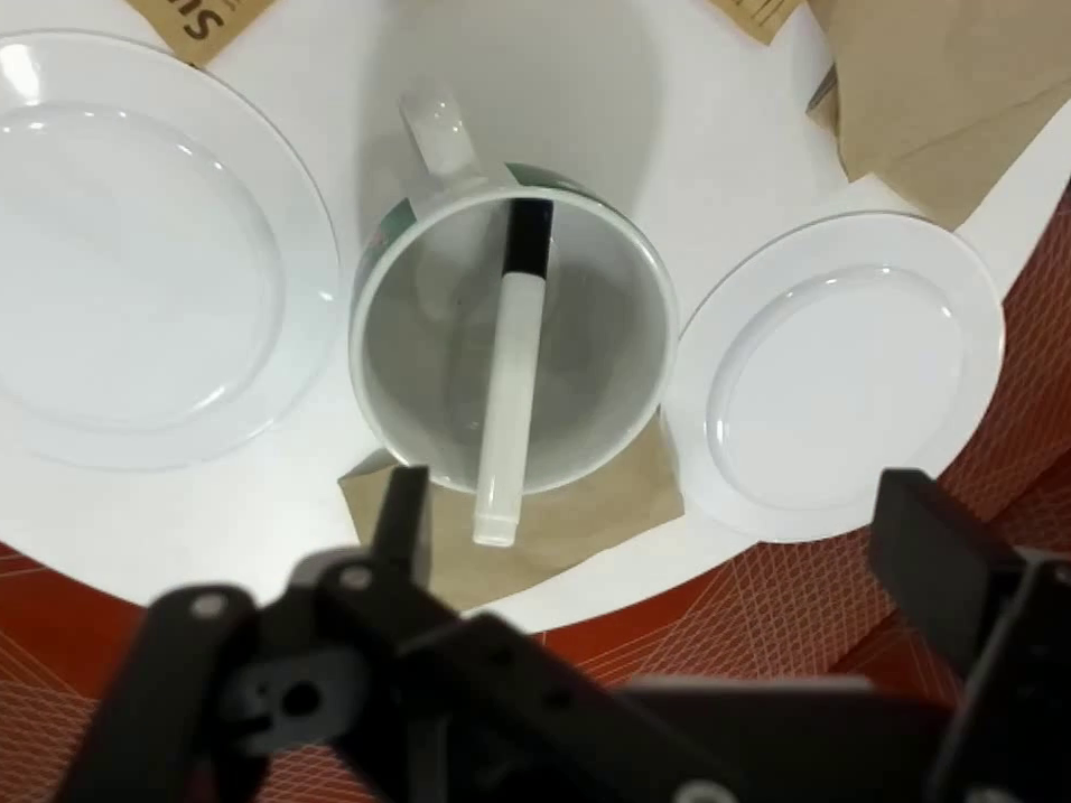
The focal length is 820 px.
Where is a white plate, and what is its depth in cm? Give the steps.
Pixel: (839, 354)
Edges: (681, 478), (985, 267)
Size in the image = sqrt((985 - 681)**2 + (478 - 267)**2) = 370 px
Real size ~ 18.4 cm
Depth = focal length * real size / size in the image = 820 * 18.4 / 370 = 40.8 cm
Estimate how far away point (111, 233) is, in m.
0.336
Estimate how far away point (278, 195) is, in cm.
34.0
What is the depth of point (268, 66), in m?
0.320
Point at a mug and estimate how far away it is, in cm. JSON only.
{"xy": [430, 267], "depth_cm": 36.5}
